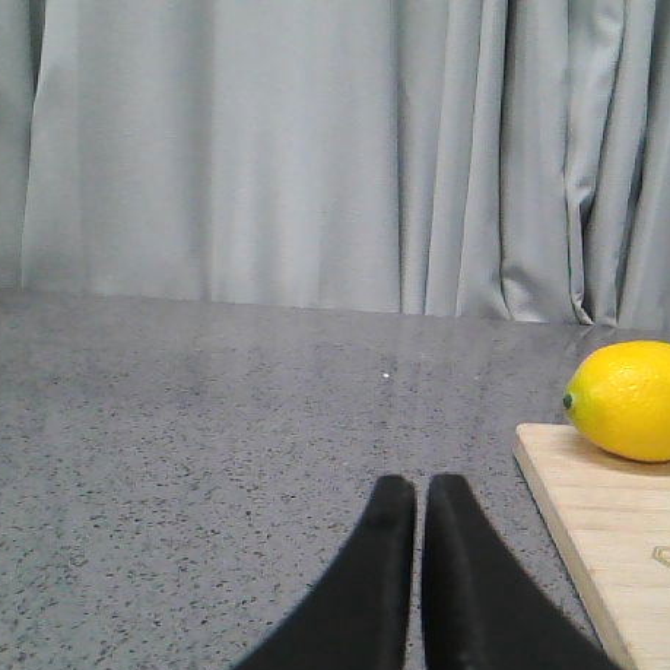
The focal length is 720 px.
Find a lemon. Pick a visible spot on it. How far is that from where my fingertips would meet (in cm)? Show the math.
Where the fingertips would meet: pixel (420, 525), depth ~ 11.6 cm
Lemon: pixel (644, 400), depth ~ 36.6 cm
Ahead = object depth - fingertip depth = 36.6 - 11.6 = 25.0 cm
Right of the fingertips ~ 11.3 cm
Down from the fingertips ~ 0.7 cm
Straight-line distance = sqrt(ahead**2 + right**2 + down**2) = sqrt(25.0**2 + 11.3**2 + 0.7**2) = 27.4 cm
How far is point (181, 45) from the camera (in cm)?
67.8
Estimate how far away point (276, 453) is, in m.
0.417
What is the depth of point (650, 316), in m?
0.781
